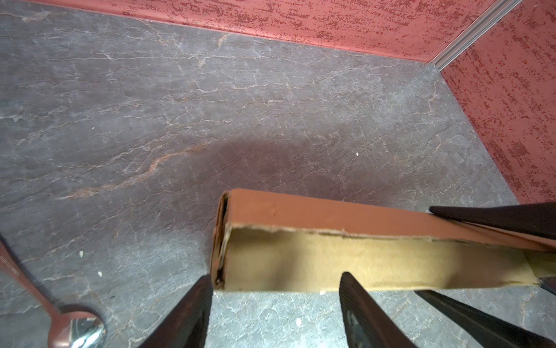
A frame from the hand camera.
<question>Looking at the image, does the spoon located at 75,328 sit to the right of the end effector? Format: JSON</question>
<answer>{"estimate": false}</answer>
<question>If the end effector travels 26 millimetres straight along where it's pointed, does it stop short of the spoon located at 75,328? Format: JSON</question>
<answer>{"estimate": true}</answer>
